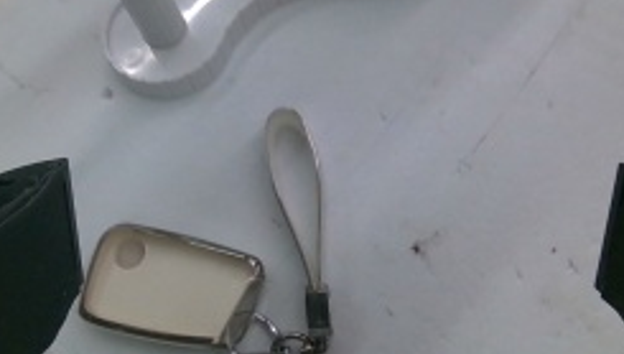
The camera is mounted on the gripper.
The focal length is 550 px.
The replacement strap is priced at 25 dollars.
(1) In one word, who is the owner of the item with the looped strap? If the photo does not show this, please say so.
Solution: Unknown
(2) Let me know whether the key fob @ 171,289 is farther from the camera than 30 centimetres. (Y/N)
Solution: N
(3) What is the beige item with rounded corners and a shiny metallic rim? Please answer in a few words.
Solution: A key fob.
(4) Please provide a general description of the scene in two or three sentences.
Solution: A beige key fob with a metallic rim and an attached strap loop rests on a pale, slightly marked surface. Part of a white, glossy object is visible at the top of the image. Dark gripper parts appear at the left and right edges.
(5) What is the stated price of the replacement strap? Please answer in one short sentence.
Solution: The replacement strap is priced at 25 dollars.
